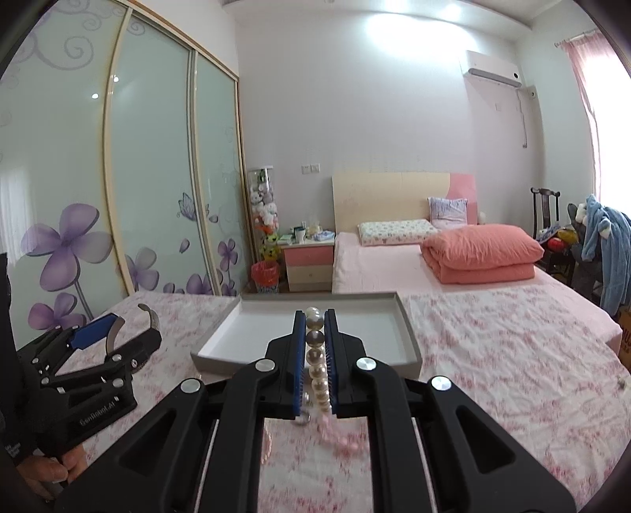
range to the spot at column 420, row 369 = 0.26 metres
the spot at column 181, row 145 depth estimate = 1.32 metres
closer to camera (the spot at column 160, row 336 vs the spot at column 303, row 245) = the spot at column 160, row 336
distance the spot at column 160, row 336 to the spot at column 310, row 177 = 2.27 metres
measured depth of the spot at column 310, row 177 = 2.26 metres
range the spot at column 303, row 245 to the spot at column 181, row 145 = 1.28 metres
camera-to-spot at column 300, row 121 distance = 2.11 metres
